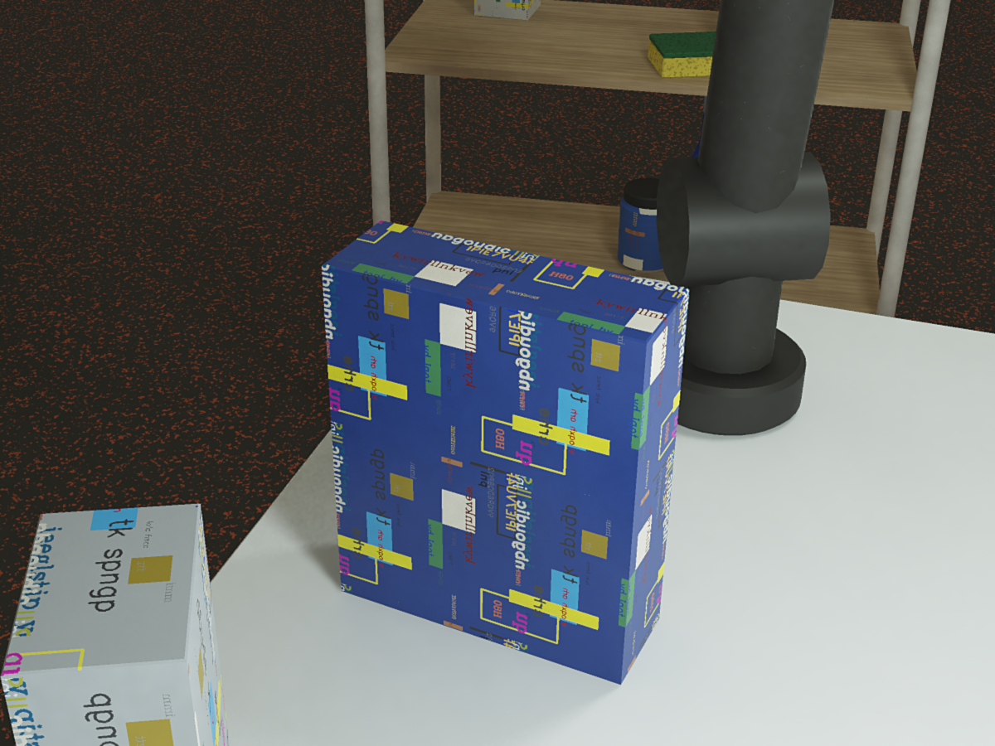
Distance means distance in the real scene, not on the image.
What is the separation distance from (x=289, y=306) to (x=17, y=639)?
1.822 m

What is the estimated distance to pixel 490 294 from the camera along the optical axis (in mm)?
641

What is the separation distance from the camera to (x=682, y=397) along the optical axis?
89.5 cm

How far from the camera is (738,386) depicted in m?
0.886

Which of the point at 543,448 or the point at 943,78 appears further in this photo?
the point at 943,78

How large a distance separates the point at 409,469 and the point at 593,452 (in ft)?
0.342

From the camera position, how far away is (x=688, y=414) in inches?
35.34

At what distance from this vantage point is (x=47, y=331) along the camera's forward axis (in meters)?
2.230

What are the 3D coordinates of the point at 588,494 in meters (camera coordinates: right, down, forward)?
(0.042, 0.056, 0.659)

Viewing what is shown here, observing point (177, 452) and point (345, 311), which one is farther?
point (177, 452)

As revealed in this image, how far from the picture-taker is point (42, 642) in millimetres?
505

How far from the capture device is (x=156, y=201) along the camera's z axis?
104.47 inches

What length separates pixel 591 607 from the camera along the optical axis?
692mm

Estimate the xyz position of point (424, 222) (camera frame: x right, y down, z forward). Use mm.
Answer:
(-98, -202, 1906)

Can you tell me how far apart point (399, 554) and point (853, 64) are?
109.8cm

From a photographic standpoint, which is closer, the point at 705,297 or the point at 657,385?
the point at 657,385

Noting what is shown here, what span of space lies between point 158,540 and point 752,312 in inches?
17.51
